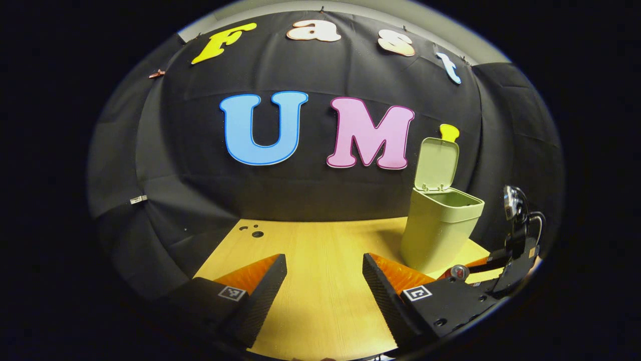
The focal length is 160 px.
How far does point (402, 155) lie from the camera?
622 millimetres

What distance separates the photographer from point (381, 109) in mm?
537

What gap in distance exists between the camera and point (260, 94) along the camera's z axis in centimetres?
46.2

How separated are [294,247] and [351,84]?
0.744 metres

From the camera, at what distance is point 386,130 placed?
578 millimetres

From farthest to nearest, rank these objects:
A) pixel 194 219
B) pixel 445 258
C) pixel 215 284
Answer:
pixel 194 219 → pixel 445 258 → pixel 215 284

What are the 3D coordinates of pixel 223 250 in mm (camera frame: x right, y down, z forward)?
(-394, 299, 504)

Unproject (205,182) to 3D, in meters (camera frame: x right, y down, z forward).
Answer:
(-0.528, -0.015, 0.593)

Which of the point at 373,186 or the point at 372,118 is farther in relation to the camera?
the point at 373,186

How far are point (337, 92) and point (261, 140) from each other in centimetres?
34.9

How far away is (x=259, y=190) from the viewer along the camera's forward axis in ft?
2.117

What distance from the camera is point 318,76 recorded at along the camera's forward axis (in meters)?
0.457

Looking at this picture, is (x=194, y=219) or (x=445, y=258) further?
(x=194, y=219)

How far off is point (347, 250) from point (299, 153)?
1.506ft

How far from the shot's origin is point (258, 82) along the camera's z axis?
1.442 feet

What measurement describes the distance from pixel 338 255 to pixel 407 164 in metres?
0.528

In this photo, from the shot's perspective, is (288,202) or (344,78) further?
(288,202)

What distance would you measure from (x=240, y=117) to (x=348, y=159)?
457 mm

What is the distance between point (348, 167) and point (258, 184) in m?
0.382

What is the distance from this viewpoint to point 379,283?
9.0 cm

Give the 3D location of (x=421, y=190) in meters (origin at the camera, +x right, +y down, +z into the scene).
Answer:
(0.356, 0.022, 0.489)

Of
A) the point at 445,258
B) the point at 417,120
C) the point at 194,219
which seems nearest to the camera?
the point at 445,258

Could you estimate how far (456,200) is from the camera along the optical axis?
1.430 ft
